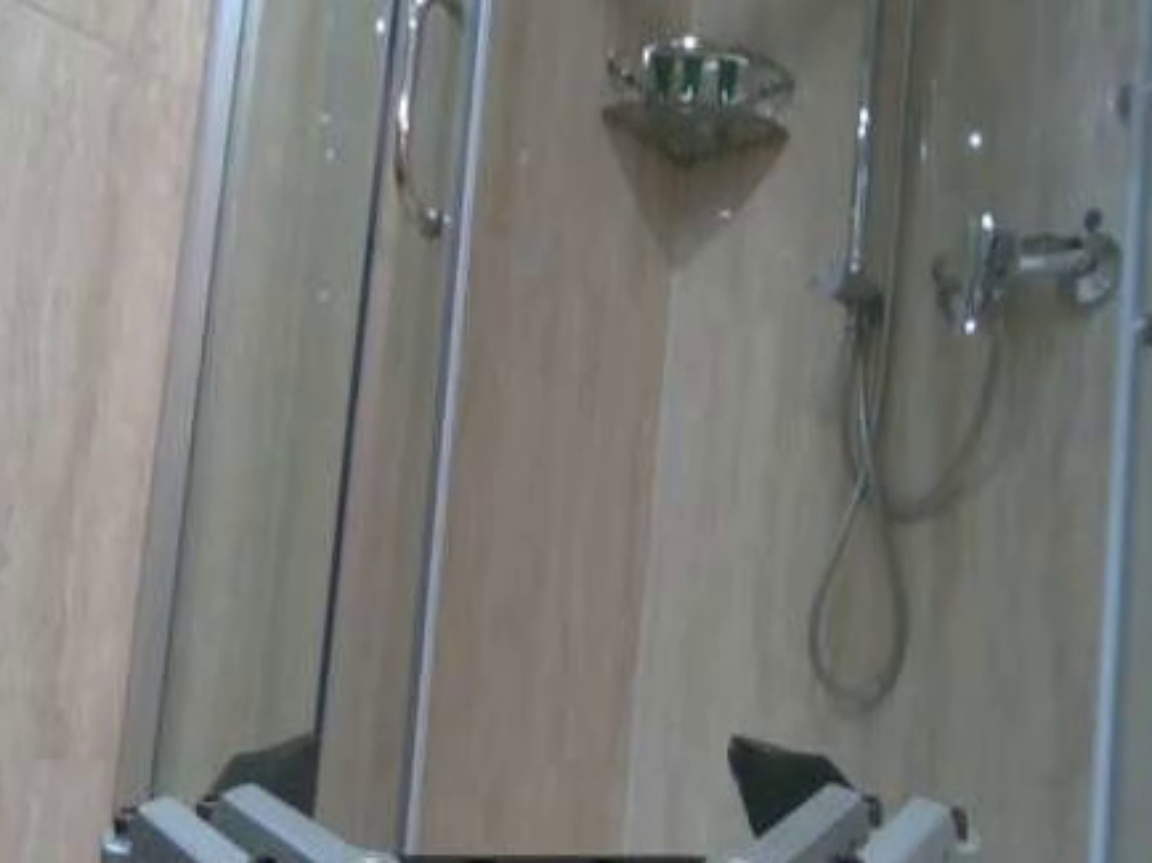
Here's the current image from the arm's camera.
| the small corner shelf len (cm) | 28 |
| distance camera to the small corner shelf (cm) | 142 |
